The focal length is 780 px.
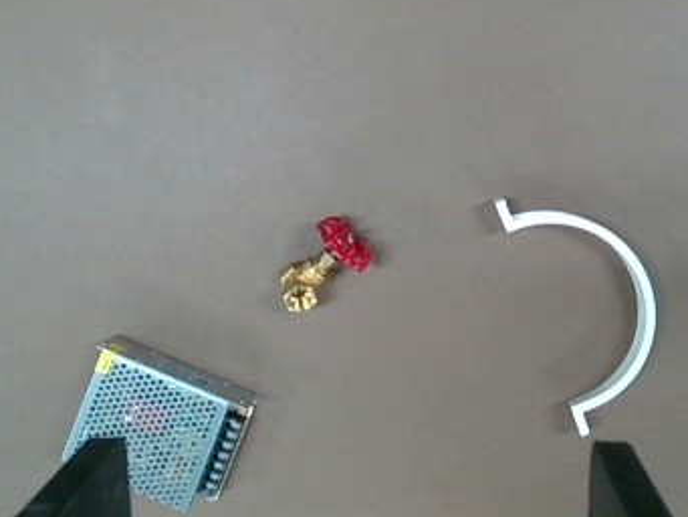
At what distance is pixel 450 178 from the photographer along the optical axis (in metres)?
0.62

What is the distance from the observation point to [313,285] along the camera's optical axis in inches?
24.51

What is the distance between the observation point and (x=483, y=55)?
606 millimetres

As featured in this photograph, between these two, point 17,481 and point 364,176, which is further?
point 17,481

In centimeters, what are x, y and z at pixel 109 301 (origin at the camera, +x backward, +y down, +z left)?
(-67.2, 3.4, 19.3)

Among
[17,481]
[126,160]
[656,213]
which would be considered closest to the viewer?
[656,213]

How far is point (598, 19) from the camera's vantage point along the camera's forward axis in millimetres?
591

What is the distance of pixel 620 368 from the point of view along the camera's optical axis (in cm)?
62.1

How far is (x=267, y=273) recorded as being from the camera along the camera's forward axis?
0.65m

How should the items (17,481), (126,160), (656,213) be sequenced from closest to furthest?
(656,213) < (126,160) < (17,481)

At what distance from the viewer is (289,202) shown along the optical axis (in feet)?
2.11

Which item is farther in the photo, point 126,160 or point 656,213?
point 126,160

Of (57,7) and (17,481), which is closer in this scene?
(57,7)

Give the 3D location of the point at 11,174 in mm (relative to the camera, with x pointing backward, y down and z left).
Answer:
(-667, -71, 275)

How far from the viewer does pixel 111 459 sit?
0.15 meters

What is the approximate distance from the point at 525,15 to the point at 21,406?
530 mm

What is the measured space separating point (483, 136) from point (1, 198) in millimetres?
403

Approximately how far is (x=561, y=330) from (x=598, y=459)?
1.644 ft

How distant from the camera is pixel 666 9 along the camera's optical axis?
58.3 cm

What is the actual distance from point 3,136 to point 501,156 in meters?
0.41

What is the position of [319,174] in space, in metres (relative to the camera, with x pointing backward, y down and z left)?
(-0.636, -0.069, 0.019)

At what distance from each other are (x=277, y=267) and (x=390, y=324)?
103mm

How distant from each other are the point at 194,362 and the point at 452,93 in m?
0.31
